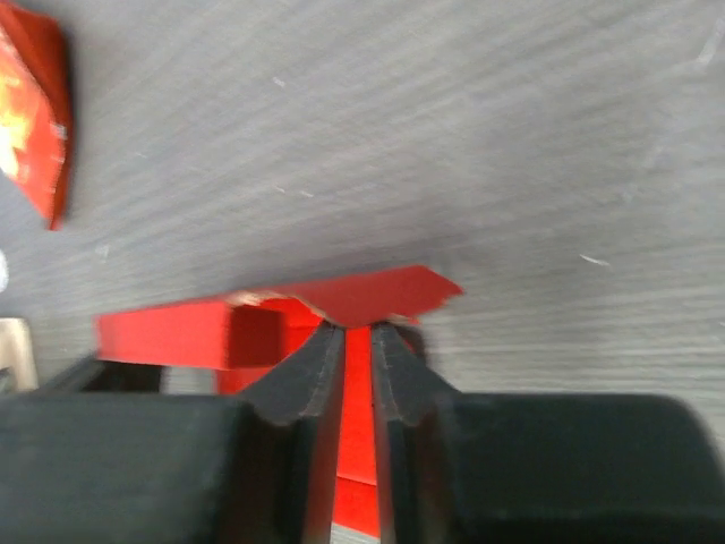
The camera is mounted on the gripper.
Comparing the point at [51, 370] with the point at [52, 74], the object at greater depth is the point at [51, 370].
The camera is separated from the point at [10, 161] by 45.1 cm.
The point at [10, 161] lies at a distance from the point at [521, 221] of about 51.6 cm.
The point at [521, 221] has a depth from the camera of 17.3 cm.
The vector from the point at [462, 260] to the point at [52, 74] has a length of 38.0 cm.
Given the point at [497, 365] and the point at [68, 110], the farther one from the lens is the point at [68, 110].
